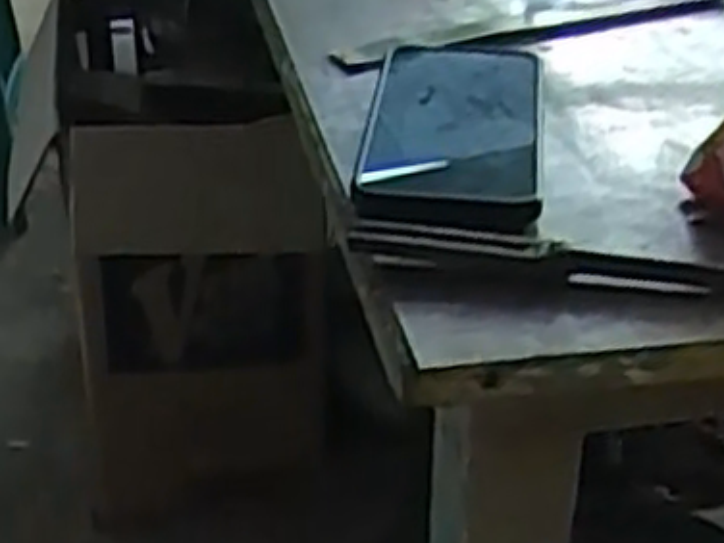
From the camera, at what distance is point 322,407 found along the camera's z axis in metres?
1.415

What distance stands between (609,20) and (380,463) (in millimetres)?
740

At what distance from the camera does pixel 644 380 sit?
49.4 centimetres

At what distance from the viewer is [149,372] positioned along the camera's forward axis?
1409mm

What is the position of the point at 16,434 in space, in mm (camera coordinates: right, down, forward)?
(-426, 200, 1634)

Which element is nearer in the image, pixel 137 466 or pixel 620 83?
pixel 620 83

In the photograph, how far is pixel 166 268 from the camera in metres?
1.320

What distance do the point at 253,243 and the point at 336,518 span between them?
0.350 metres

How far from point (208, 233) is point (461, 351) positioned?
78.4 centimetres

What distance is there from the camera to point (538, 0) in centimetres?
78.5

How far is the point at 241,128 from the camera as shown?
1.218 meters

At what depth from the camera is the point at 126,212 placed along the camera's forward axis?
124.6 cm

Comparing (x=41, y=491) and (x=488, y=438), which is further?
(x=41, y=491)

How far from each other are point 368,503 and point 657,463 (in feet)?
1.004

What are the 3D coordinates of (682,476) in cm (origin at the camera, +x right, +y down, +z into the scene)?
(30.7, 19.5, 129.3)

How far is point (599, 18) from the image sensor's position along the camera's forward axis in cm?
76.8

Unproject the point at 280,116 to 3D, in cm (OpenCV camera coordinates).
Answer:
(-7.8, -14.8, 125.2)

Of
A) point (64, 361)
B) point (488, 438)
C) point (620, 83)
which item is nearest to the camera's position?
point (488, 438)

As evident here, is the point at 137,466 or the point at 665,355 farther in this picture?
the point at 137,466

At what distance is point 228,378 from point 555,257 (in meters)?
0.929

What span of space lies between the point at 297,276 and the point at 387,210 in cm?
82.6

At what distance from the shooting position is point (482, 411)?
53.1 cm

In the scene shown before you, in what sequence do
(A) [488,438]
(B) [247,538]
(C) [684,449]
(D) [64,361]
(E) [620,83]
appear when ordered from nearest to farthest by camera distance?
(A) [488,438]
(E) [620,83]
(C) [684,449]
(B) [247,538]
(D) [64,361]
